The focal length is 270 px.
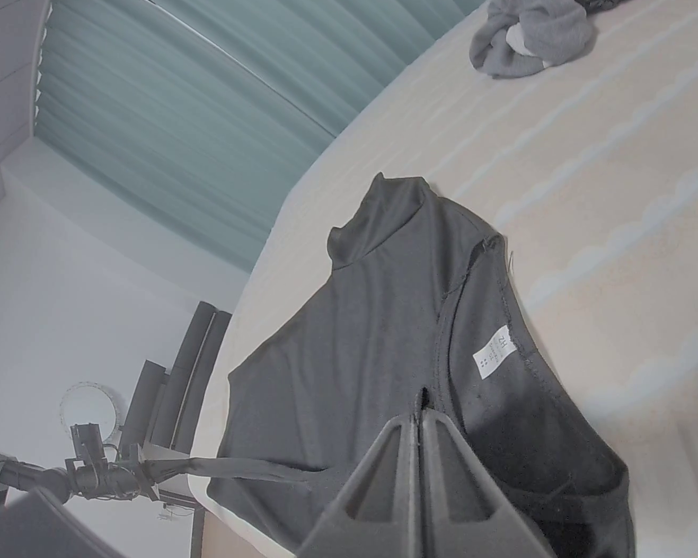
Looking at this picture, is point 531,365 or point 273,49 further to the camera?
point 273,49

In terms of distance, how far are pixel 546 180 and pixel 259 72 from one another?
173.8 cm

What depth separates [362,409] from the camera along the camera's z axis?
22.7cm

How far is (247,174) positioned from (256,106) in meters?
0.508

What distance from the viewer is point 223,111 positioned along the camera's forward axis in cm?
154.4

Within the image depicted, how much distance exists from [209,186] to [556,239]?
233.9 centimetres

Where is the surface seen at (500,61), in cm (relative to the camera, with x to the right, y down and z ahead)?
(19.4, -30.6, 27.8)

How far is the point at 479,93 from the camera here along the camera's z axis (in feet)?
1.089

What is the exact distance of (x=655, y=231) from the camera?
91 millimetres

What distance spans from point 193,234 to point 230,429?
237.2 centimetres

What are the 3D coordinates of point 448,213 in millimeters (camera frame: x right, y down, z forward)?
(94, -63, 246)

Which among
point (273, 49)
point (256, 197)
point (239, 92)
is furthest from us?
point (256, 197)

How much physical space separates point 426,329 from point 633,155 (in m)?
0.206

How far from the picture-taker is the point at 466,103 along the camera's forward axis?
1.132ft

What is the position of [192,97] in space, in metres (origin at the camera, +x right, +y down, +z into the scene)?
(-1.042, -1.112, 1.469)

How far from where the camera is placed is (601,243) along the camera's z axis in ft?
0.391

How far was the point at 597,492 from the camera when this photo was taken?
67mm

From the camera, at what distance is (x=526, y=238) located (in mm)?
169

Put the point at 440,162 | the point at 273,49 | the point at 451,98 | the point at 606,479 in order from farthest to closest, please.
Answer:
the point at 273,49 > the point at 451,98 > the point at 440,162 > the point at 606,479

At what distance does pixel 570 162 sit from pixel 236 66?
1.818 m

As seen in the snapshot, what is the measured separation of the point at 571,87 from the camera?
0.601 ft

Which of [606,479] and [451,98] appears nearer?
[606,479]

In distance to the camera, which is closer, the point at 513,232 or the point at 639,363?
the point at 639,363
